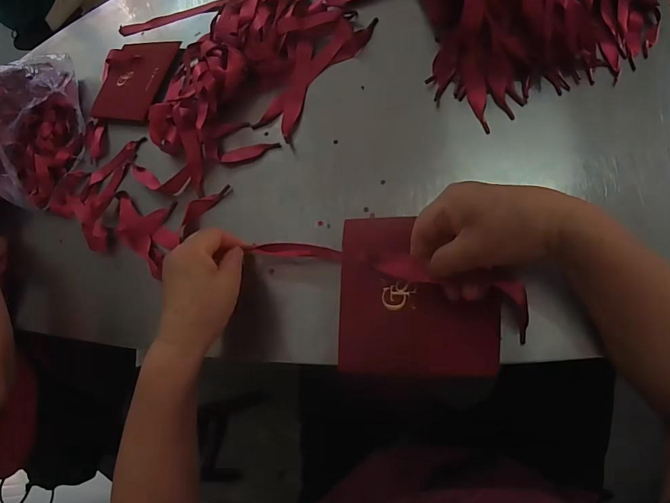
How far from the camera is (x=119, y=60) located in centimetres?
55.4

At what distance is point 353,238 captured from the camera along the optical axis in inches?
14.61

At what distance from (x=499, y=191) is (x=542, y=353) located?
0.208m

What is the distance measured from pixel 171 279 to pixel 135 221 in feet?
0.615

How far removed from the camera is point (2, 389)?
39.8cm

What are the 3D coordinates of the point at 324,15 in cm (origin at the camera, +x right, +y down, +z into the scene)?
(-1.0, -28.5, 45.1)

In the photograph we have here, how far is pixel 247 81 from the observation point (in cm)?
49.1

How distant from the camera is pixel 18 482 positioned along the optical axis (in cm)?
53.3

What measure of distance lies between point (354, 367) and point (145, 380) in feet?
0.603

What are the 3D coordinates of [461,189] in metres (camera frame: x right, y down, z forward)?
(0.090, -0.044, 0.288)

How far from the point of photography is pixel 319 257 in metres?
0.400

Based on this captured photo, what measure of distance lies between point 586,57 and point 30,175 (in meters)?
0.793

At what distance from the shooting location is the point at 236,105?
0.497 metres

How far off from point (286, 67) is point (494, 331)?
36.9cm

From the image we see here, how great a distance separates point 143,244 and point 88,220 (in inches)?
4.82

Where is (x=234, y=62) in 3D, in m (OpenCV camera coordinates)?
(-0.118, -0.225, 0.452)

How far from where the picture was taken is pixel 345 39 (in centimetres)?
44.1

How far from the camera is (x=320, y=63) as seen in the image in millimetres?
453
